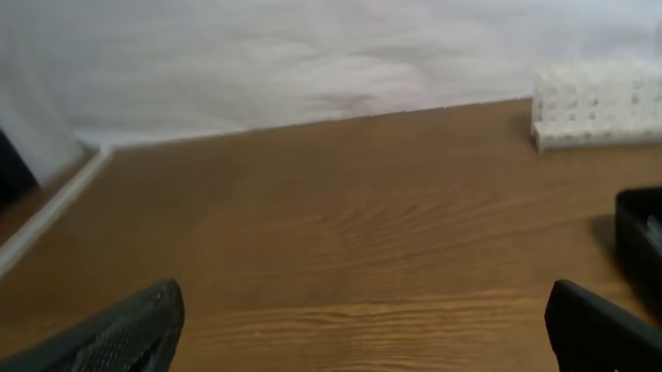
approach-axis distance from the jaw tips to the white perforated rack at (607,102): 360 millimeters
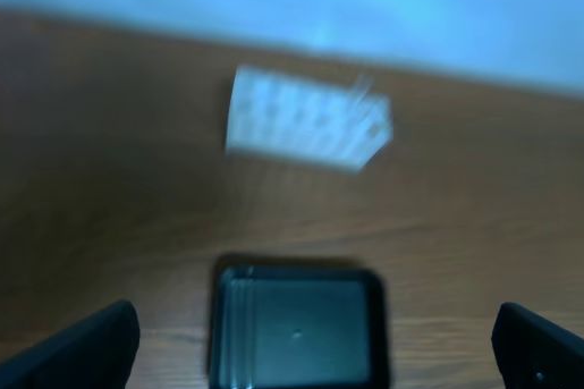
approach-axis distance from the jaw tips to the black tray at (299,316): 229 millimeters
